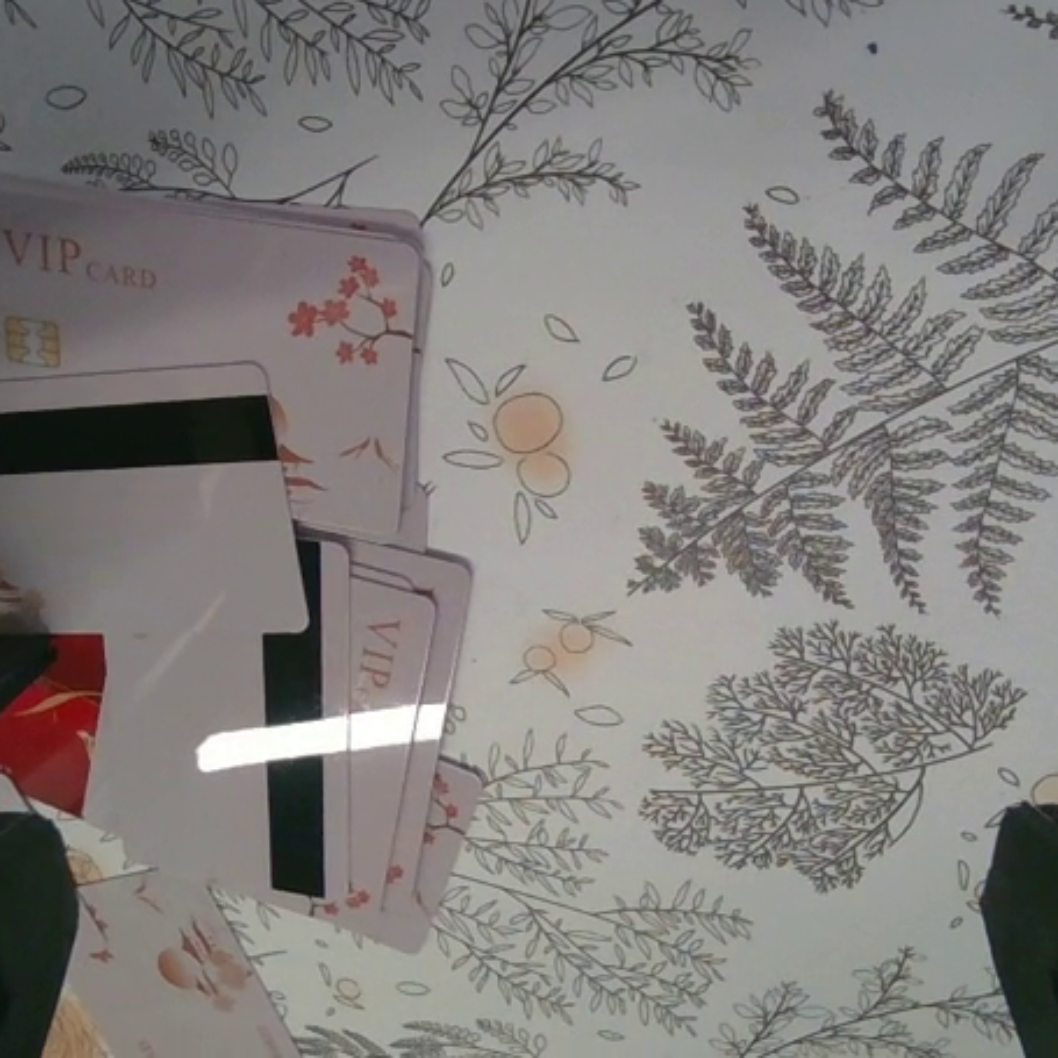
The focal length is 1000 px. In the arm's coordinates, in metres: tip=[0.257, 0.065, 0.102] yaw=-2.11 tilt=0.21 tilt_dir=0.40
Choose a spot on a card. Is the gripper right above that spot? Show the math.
Card: pixel (161, 280)
Spot straight below the gripper: (633, 530)
Offset right in the picture ≈ -0.086 m
Offset up in the picture ≈ 0.046 m
Picture right, in the arm's axes = (cos(yaw), sin(yaw)) = (cos(-2.11), sin(-2.11)) = (-0.513, -0.858)
Picture up, in the arm's axes = (-sin(yaw), cos(yaw)) = (0.858, -0.513)
Move = offset right × picture right + offset up × picture up = -0.086 × (-0.513, -0.858) + 0.046 × (0.858, -0.513) = (0.084, 0.050) m
Goal = tip + move = (0.257, 0.065) + (0.084, 0.050) = (0.341, 0.115) m
Length of the move = √(0.084² + 0.050²) = 0.098 m
Lined up (within 0.02 m)? 0.098 ≥ 0.02, so no
